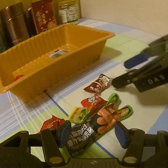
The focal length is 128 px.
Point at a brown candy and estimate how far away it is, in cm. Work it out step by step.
Pixel: (98, 85)
Edge pixels: (90, 92), (109, 77)
Span in pixels = √((109 − 90)² + (92 − 77)²) = 24 px
Actual span ≈ 4.5 cm
Distance from the camera = focal length × actual span ÷ span in pixels = 128 × 4.5 ÷ 24 = 24.0 cm
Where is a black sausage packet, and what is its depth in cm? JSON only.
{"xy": [86, 133], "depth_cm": 15.5}
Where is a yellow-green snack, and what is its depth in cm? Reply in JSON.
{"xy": [78, 115], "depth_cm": 18.2}
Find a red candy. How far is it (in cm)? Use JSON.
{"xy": [51, 123], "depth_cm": 17.0}
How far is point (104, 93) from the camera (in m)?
0.23
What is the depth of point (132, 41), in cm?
39.2
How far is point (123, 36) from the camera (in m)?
0.43
